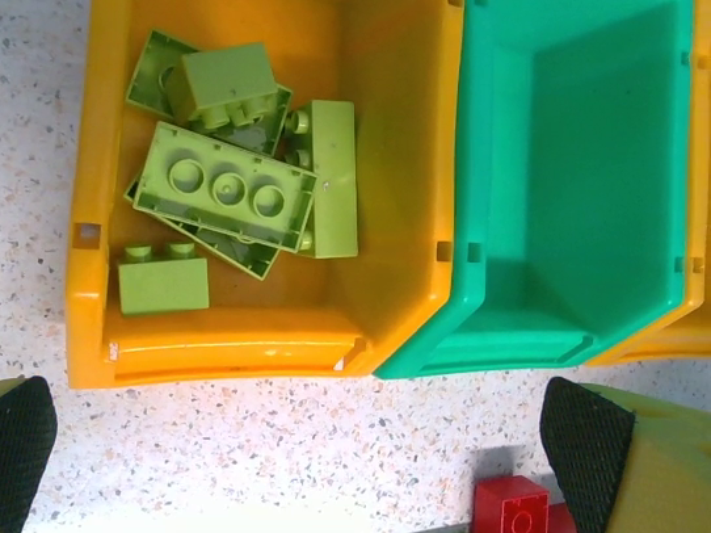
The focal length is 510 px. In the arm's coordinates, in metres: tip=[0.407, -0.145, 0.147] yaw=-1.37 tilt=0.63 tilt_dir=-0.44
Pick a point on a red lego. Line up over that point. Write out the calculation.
Red lego: pixel (516, 510)
Going straight down, the gripper lands at: (191, 320)
Error right in the picture: about 0.174 m
Error up in the picture: about -0.114 m
Picture right, in the arm's axes = (cos(yaw), sin(yaw)) = (cos(-1.37), sin(-1.37)) = (0.199, -0.980)
Picture up, in the arm's axes = (-sin(yaw), cos(yaw)) = (0.980, 0.199)
Move = error right * picture right + error up * picture up = 0.174 * (0.199, -0.980) + (-0.114) * (0.980, 0.199) = (-0.077, -0.193) m
Goal = tip + move = (0.407, -0.145) + (-0.077, -0.193) = (0.330, -0.338) m
Length of the move = sqrt((-0.077)^2 + (-0.193)^2) = 0.208 m
Lined up before the move (within 0.02 m)? 0.208 >= 0.02, so no
